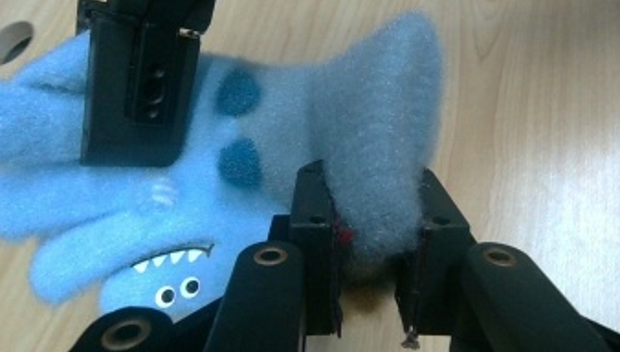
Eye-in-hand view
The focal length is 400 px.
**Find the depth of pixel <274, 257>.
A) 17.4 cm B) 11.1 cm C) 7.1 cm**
C) 7.1 cm

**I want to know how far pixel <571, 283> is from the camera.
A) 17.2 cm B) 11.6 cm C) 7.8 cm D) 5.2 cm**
A) 17.2 cm

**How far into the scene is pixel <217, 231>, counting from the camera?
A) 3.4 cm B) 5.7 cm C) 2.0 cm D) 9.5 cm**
D) 9.5 cm

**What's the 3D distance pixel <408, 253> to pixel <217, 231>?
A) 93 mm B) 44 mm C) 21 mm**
B) 44 mm

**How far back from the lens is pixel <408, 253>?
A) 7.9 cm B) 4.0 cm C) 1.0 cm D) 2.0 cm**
A) 7.9 cm

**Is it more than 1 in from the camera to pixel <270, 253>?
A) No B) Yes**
B) Yes

